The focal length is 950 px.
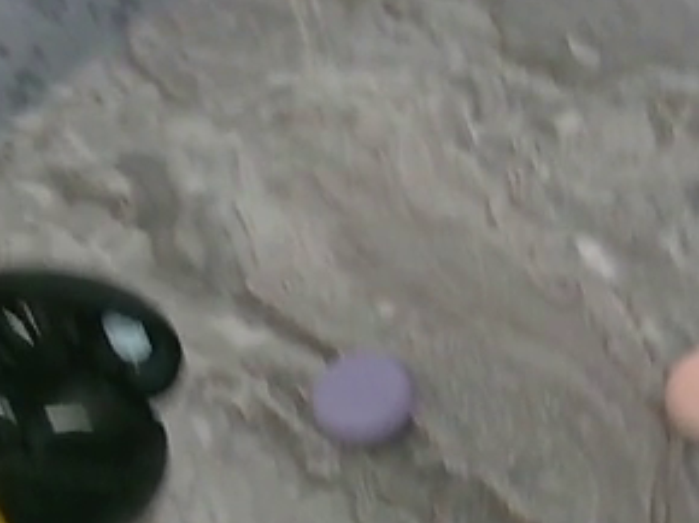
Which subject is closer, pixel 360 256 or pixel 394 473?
pixel 394 473

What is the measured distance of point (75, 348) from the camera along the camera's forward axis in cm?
15.9

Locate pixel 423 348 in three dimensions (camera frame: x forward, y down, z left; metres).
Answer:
(0.485, 0.045, -0.038)

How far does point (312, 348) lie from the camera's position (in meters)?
0.50

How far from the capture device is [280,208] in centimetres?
58.0

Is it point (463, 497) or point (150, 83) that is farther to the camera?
point (150, 83)

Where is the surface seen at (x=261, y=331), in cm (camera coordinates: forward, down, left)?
(51.6, 3.9, 4.8)

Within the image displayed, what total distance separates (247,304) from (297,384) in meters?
0.07

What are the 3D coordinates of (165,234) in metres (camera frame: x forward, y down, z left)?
(0.585, -0.015, 0.114)

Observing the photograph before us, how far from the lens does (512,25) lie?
0.65 metres

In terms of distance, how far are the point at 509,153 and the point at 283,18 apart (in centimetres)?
24.0

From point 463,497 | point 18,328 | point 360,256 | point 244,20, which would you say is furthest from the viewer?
point 244,20

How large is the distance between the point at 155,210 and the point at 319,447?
21.9 cm

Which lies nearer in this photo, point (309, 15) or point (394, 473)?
point (394, 473)

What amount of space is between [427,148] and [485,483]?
236 millimetres

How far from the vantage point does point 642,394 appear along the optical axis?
43.8cm

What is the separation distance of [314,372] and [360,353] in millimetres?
26

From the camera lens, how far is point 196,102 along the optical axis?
0.67 meters

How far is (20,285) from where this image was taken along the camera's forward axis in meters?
0.16

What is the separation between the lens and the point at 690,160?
533 millimetres

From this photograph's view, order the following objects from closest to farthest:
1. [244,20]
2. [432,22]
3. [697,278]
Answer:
[697,278] < [432,22] < [244,20]

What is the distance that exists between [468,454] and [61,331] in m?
0.31

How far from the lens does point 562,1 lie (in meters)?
0.66
